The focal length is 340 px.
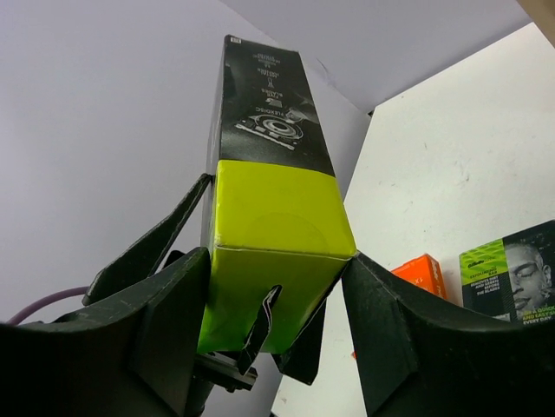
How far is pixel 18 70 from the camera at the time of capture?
1.743 feet

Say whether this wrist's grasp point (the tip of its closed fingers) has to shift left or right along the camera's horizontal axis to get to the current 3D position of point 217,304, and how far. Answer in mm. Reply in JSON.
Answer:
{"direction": "left", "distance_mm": 20}

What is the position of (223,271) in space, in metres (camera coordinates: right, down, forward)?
(-0.018, 0.022, 0.117)

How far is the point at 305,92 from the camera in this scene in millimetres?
192

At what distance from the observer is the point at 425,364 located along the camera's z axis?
0.063 m

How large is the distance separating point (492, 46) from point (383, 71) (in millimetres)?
210

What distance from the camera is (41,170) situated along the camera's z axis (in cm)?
52.5

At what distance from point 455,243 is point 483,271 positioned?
12.0cm

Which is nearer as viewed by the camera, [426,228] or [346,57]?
[426,228]

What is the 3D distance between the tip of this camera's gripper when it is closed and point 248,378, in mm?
89

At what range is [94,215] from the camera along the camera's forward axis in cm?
55.1

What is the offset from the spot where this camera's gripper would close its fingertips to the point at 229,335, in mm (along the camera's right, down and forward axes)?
(-18, 38, 1)

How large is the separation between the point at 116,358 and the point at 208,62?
70.9 cm

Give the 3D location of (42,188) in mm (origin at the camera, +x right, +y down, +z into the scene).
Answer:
(-360, -30, 523)

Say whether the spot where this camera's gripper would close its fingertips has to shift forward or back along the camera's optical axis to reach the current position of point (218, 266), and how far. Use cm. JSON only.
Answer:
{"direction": "back", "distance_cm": 3.4}

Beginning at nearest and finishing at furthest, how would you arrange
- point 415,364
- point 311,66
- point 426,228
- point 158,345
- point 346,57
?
point 415,364
point 158,345
point 426,228
point 346,57
point 311,66

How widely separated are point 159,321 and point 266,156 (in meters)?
0.078

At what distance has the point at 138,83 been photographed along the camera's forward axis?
615 mm

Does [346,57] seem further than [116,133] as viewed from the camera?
Yes

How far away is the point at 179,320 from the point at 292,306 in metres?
0.050

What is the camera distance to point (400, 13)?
2.002 feet

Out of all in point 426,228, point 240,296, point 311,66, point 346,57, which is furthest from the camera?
point 311,66

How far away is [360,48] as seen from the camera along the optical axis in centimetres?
70.8

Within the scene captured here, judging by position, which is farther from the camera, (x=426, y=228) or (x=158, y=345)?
(x=426, y=228)

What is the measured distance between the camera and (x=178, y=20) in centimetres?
67.0

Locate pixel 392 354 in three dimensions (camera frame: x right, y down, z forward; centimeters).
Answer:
(2.8, 3.5, 8.1)

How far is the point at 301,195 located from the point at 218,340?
0.077 metres
